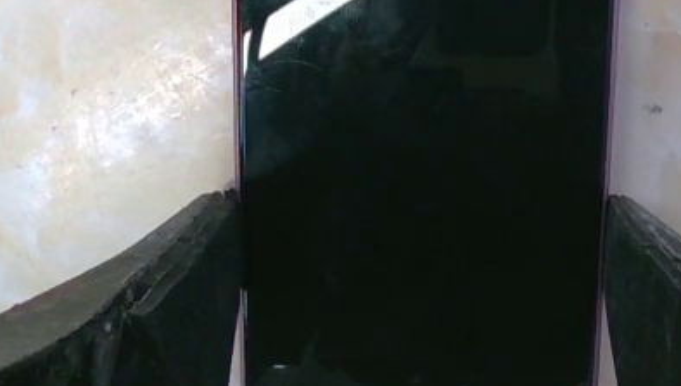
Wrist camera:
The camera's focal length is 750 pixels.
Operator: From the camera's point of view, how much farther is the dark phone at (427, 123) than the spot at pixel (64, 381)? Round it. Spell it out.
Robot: seven centimetres
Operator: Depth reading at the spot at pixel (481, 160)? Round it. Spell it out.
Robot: fourteen centimetres
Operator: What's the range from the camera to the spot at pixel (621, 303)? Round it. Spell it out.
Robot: nine centimetres
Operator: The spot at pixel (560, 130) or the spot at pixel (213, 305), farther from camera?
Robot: the spot at pixel (560, 130)
